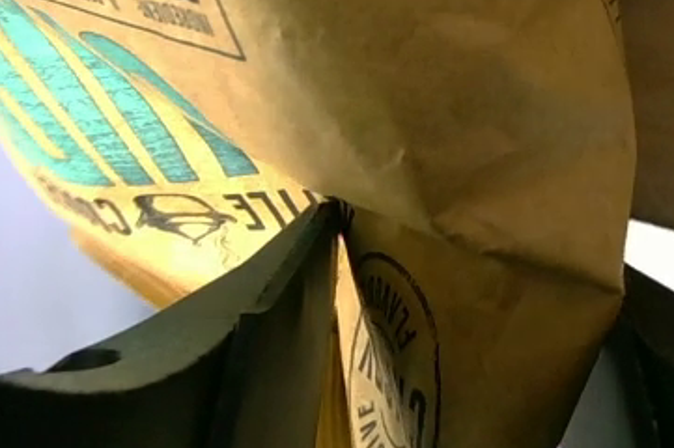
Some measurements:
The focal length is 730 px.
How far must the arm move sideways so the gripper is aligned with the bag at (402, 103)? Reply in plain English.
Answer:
Taken left-right from the claw, the bag at (402, 103) is located 3 mm to the left.
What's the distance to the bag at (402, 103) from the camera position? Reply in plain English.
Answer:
The camera sees the bag at (402, 103) at a depth of 88 mm.
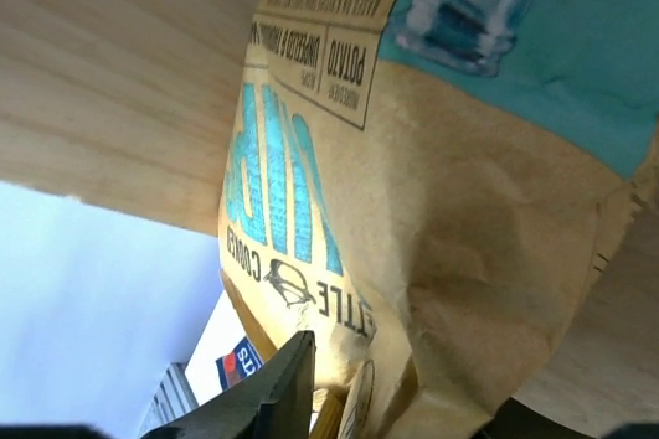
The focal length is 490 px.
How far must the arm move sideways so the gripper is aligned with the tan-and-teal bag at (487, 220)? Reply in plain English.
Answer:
Taken left-right from the claw, the tan-and-teal bag at (487, 220) is located 23 mm to the right.
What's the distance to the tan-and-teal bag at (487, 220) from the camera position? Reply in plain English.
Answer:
The camera sees the tan-and-teal bag at (487, 220) at a depth of 85 mm.
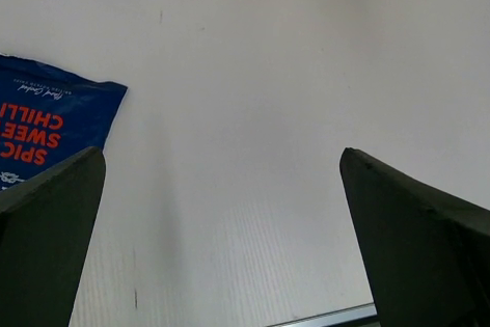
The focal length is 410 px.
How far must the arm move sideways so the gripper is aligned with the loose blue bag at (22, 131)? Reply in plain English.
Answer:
Taken left-right from the claw, the loose blue bag at (22, 131) is located 182 mm to the left.
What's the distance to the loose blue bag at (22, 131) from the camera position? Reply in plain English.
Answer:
The camera sees the loose blue bag at (22, 131) at a depth of 353 mm.
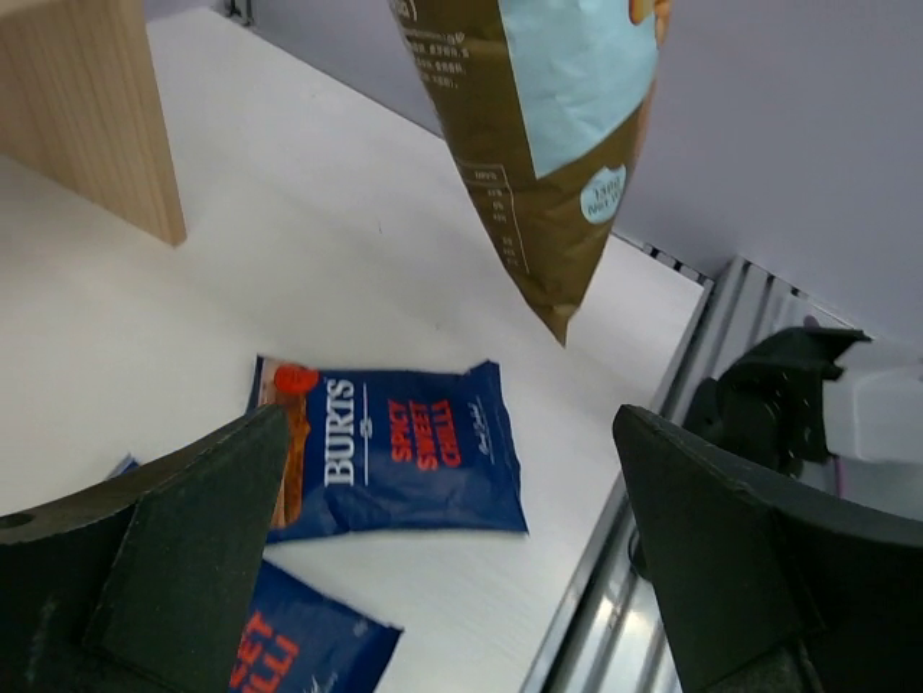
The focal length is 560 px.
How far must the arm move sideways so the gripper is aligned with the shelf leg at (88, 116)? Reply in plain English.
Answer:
Taken left-right from the claw, the shelf leg at (88, 116) is located 268 mm to the left.
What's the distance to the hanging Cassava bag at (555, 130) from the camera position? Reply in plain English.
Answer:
The camera sees the hanging Cassava bag at (555, 130) at a depth of 210 mm.
